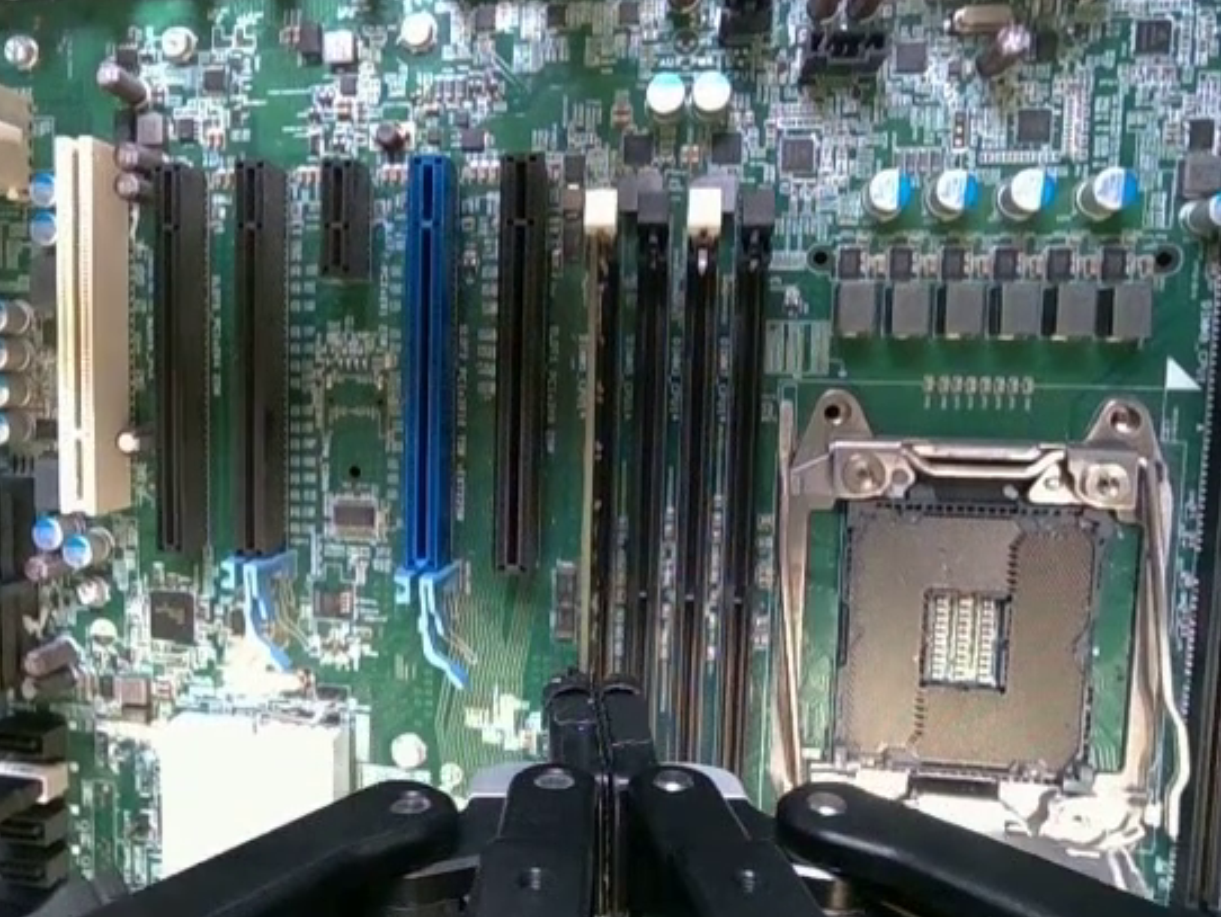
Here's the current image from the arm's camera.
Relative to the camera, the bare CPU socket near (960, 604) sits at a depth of 7.3 inches.
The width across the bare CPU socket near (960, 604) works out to 1.9 inches.
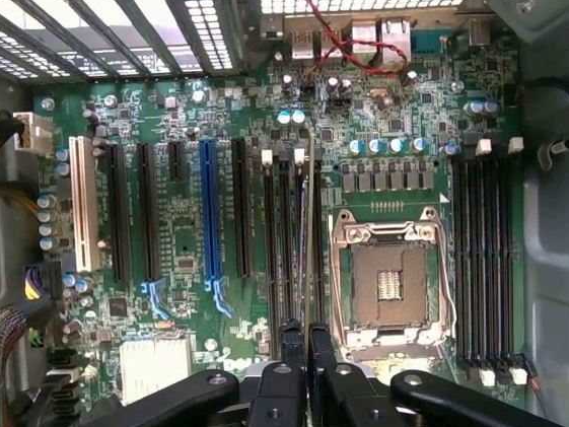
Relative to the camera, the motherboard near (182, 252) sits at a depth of 10.5 inches.
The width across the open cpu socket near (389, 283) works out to 3.0 inches.
